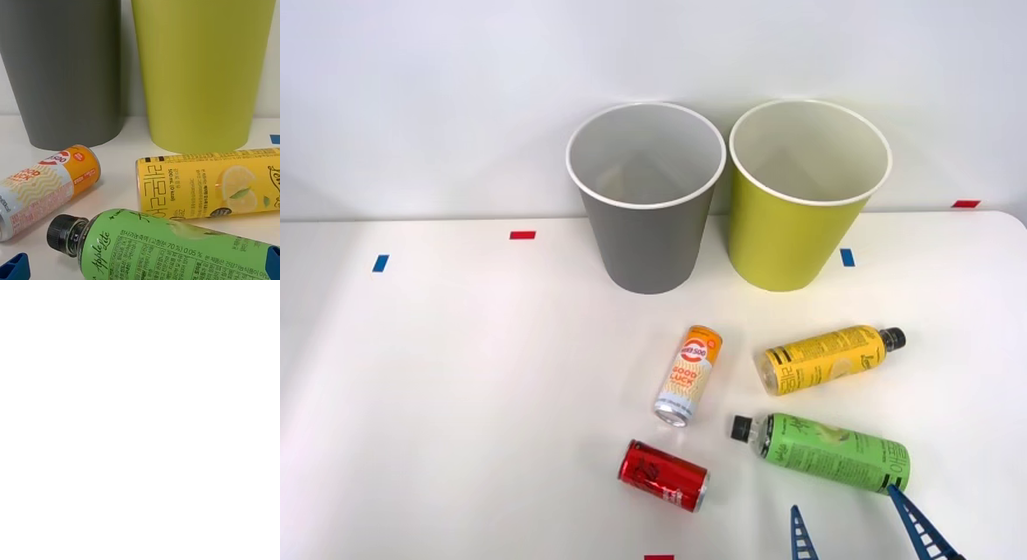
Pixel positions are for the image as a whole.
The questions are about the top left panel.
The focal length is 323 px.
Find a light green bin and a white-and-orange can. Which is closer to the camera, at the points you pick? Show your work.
Light green bin: pixel (204, 58), depth ~ 39.3 cm
White-and-orange can: pixel (34, 190), depth ~ 31.3 cm
Comparison: 31.3 < 39.3
Answer: white-and-orange can
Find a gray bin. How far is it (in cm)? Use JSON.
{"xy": [55, 63], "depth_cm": 43.2}
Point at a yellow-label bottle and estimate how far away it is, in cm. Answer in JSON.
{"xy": [226, 185], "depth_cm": 29.8}
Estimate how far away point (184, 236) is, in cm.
21.0
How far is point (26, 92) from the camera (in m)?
0.463
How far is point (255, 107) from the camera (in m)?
0.600
